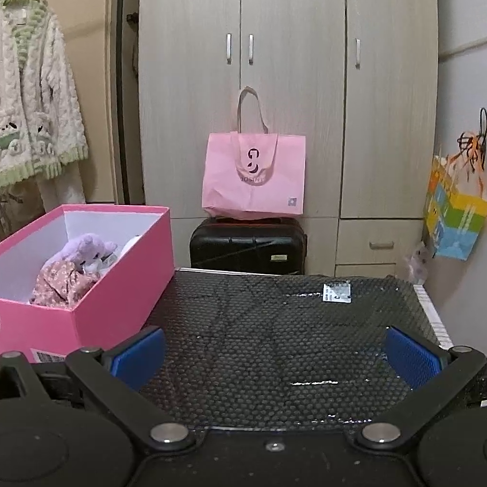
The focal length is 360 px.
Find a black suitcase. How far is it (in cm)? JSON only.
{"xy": [267, 246], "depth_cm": 107.4}
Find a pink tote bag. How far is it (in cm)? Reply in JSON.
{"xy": [254, 174], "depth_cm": 109.7}
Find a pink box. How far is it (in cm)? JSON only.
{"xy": [115, 309], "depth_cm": 34.9}
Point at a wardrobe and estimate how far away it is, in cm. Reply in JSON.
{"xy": [318, 11], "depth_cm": 100.3}
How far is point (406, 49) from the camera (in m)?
1.056
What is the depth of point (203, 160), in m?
1.188
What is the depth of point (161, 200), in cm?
124.0
